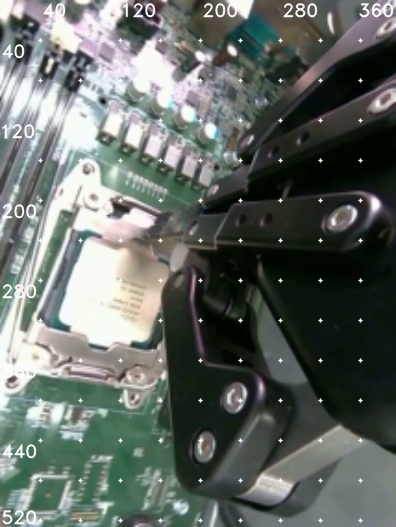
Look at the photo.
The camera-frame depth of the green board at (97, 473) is 0.16 meters.
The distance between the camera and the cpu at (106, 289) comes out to 0.15 meters.
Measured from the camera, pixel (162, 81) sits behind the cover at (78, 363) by 0.02 meters.
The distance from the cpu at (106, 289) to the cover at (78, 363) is 0.03 meters.
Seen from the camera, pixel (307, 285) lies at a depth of 0.07 meters.
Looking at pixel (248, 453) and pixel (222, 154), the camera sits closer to pixel (248, 453).
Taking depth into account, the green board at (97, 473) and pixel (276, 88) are 0.23 meters apart.
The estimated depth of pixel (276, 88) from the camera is 0.21 meters.
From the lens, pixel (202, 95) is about 0.18 meters away.
